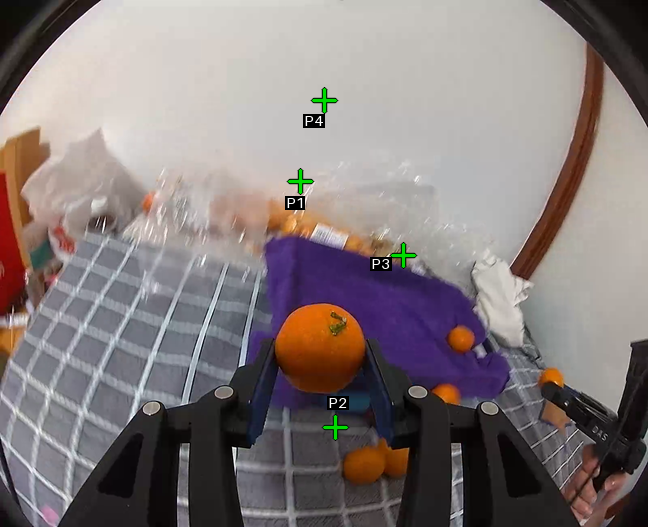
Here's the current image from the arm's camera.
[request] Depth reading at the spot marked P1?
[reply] Somewhere near 42.3 centimetres.
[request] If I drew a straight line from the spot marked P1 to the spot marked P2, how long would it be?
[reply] That's roughly 38.9 centimetres.
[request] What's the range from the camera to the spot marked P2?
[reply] That's 19.2 centimetres.
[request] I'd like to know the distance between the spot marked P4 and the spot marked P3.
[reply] That's roughly 32.3 centimetres.
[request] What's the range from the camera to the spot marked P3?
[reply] It's about 43.8 centimetres away.
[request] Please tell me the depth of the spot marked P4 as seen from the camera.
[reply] I'd say 36.5 centimetres.
